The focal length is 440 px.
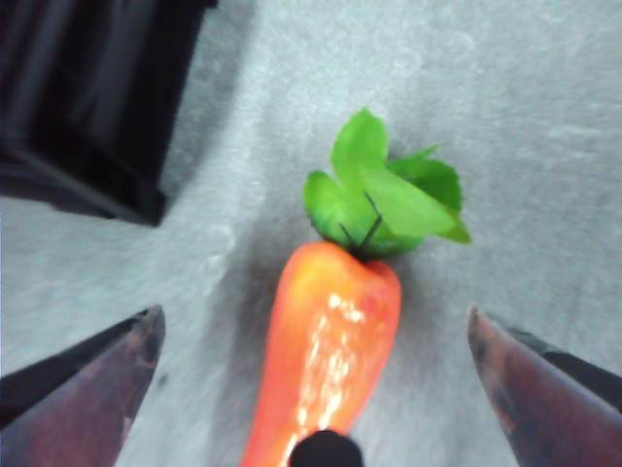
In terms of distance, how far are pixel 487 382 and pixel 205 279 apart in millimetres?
109

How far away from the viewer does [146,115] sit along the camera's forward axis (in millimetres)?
171

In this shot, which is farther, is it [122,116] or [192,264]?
[192,264]

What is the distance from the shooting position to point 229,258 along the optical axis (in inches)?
6.97

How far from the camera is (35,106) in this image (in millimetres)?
110

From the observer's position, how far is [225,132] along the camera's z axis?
0.191m

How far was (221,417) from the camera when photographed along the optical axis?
6.38 inches

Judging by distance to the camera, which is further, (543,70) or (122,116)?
(543,70)

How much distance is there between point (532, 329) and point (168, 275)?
0.141m

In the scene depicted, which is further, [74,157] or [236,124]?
[236,124]

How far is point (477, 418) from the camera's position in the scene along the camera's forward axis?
0.515 ft

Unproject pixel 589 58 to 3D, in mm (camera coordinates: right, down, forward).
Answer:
(115, -74, 187)

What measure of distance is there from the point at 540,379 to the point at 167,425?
0.129 m

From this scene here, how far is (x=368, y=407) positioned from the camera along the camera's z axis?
16.0cm

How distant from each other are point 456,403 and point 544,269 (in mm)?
61

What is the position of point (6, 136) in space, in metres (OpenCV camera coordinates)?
(-0.076, -0.023, 0.107)

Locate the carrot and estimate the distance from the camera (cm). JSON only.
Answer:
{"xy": [330, 351], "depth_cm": 12.9}

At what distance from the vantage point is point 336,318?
0.424ft
